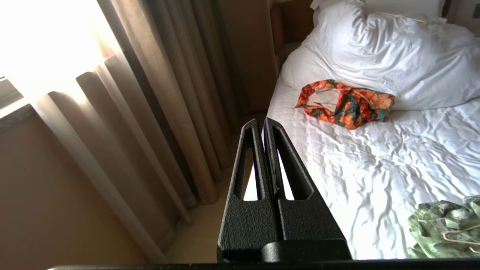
Prompt: Which way, right or left, is the wrong direction to pan the camera to centre the orange floral garment at pixel (364, 104)?
Response: left

Prompt: If I push the orange floral garment at pixel (364, 104) from its left side, will it move toward the centre or away from the centre of the photo?
Response: away from the centre

